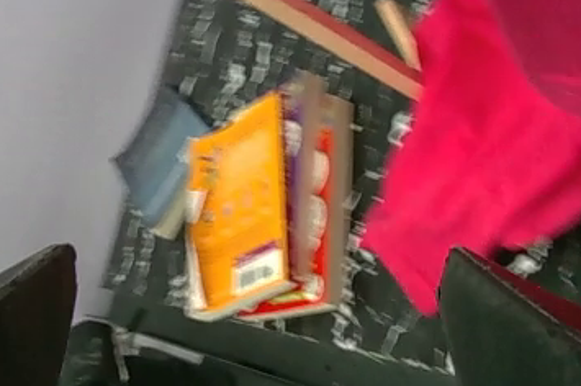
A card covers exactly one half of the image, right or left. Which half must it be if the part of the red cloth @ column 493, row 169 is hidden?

right

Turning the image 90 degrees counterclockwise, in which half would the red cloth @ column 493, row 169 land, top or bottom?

top

